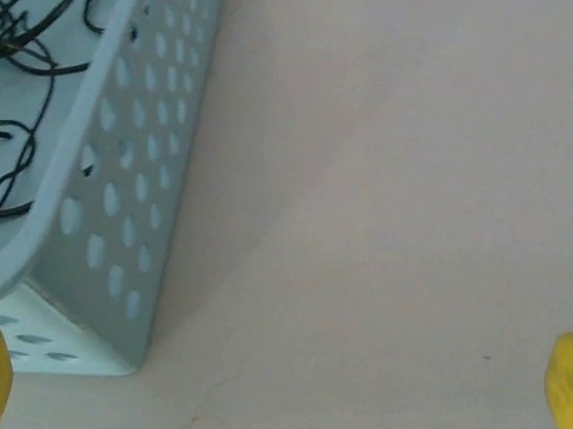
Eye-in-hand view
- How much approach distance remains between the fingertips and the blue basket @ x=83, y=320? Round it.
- 3 cm
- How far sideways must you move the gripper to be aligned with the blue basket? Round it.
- left 5 cm
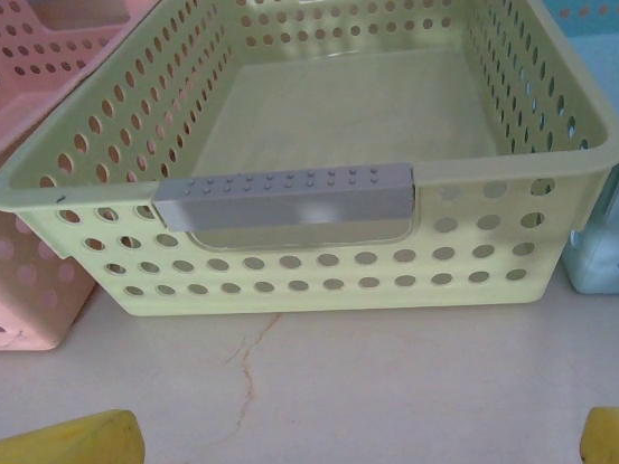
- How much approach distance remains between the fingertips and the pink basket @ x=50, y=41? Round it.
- 34 cm
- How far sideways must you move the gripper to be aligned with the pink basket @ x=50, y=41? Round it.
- left 26 cm
